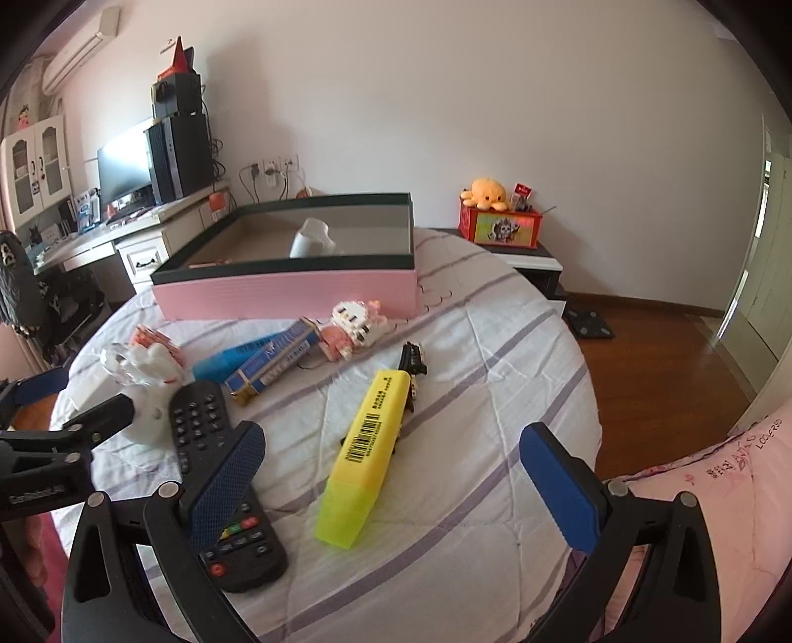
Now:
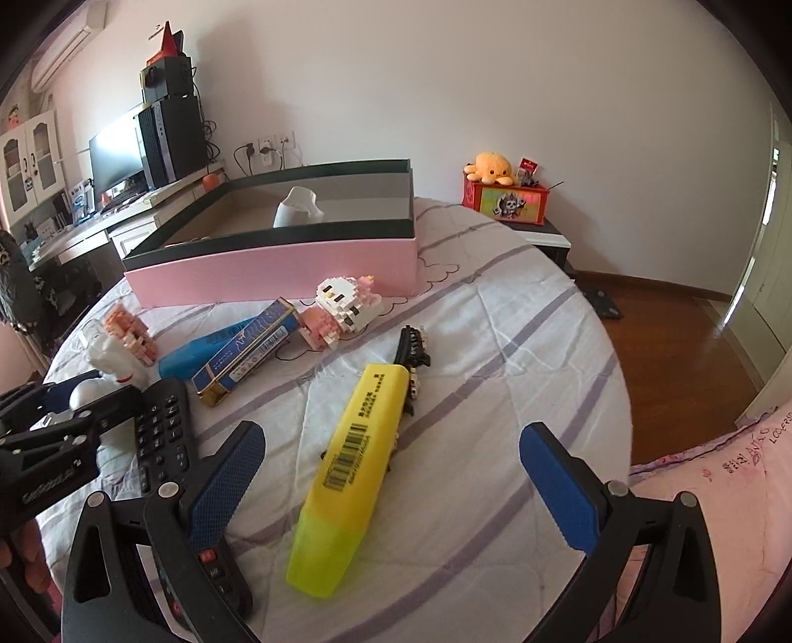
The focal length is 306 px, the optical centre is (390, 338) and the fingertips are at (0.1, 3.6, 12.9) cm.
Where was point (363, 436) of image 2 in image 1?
[376, 423]
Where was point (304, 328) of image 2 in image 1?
[323, 343]
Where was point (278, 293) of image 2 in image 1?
[297, 312]
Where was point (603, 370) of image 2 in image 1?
[572, 379]
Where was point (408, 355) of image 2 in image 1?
[409, 365]
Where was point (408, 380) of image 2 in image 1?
[409, 384]
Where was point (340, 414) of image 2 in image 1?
[355, 411]
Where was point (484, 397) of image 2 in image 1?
[470, 398]
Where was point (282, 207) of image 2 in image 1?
[299, 237]
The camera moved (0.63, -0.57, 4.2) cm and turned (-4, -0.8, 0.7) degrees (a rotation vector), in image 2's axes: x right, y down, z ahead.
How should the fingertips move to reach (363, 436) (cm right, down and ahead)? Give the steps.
In image 1: (376, 423)
Lens distortion: small
Without the rotation = (376, 423) rotated by (4, 0.8, -0.7) degrees = (381, 400)
Disparity in y = 400 - 436 = -36 px
Pixels from centre = 400 - 338 = 62 px
Depth = (focal length * move down - pixels from centre * move ahead) / disparity = (306 * (-0.57) - 62 * 4.2) / (-36) = (-174.42 - 260.4) / (-36) = -434.82 / (-36) = 12.1 cm
Right of the camera = (x - centre x) * depth / focal length = (363 - 390) * 12.1 / 306 = -1.1 cm
Down from the camera = (y - centre y) * depth / focal length = (436 - 338) * 12.1 / 306 = 3.9 cm
From the fingertips = (right, down, depth) - fingertips = (-1.1, 3.9, 12.1) - (0.1, 3.6, 12.9) = (-1.2, 0.3, -0.8) cm
If I closed now, would that point be between the fingertips? yes
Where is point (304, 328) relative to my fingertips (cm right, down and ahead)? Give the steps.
In image 1: (323, 343)
Lens distortion: too large to triangulate
Estimated depth: about 18.4 cm
Right of the camera = (x - centre x) * depth / focal length = (304 - 390) * 18.4 / 306 = -5.2 cm
Down from the camera = (y - centre y) * depth / focal length = (328 - 338) * 18.4 / 306 = -0.6 cm
From the fingertips = (right, down, depth) - fingertips = (-5.2, -0.6, 18.4) - (0.1, 3.6, 12.9) = (-5.3, -4.2, 5.5) cm
If I closed now, would that point be between the fingertips? no
